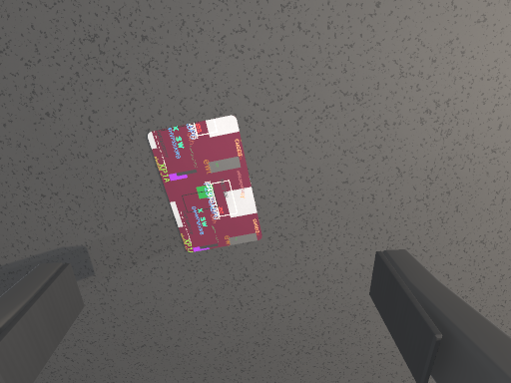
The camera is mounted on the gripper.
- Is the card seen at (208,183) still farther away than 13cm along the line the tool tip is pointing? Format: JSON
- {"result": false}
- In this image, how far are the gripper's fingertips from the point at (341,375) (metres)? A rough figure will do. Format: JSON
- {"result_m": 0.22}
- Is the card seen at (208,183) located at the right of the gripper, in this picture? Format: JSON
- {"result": false}
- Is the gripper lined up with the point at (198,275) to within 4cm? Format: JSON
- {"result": false}
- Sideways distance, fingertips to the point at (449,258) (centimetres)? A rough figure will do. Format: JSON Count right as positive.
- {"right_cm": 15}
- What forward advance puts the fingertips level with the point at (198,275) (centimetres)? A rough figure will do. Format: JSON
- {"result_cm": 9}
